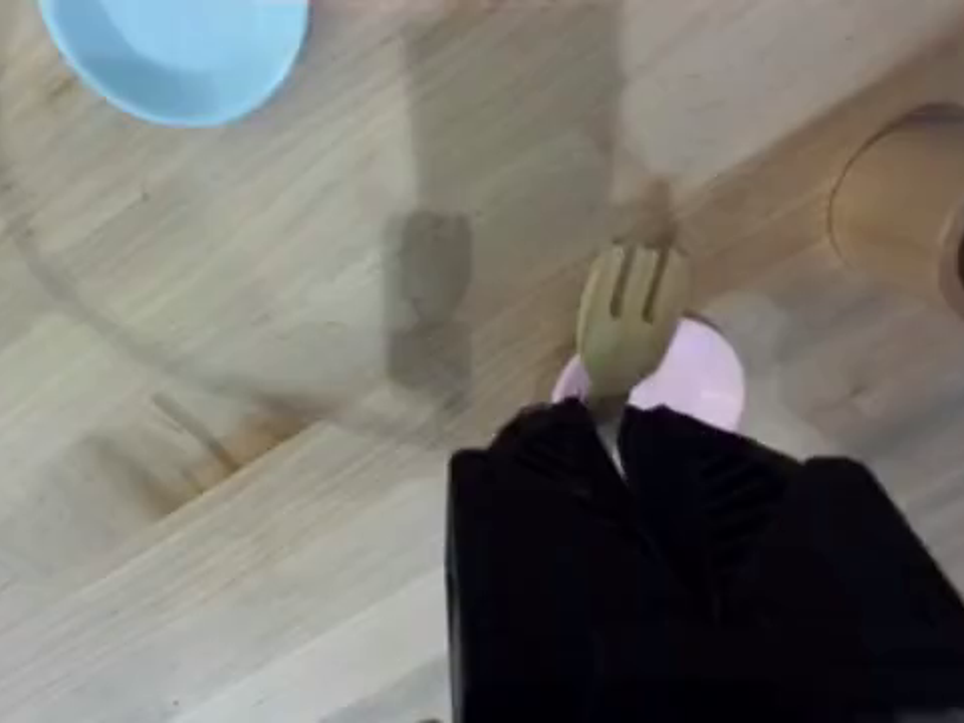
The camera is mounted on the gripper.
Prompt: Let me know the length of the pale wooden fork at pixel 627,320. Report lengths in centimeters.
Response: 4.1 centimeters or so.

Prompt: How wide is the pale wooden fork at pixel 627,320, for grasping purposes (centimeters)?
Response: Around 2.5 centimeters across.

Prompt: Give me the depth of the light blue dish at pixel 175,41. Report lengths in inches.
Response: The light blue dish at pixel 175,41 sits about 9.1 inches away.

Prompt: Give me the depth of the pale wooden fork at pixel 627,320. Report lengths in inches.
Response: 7.4 inches or so.

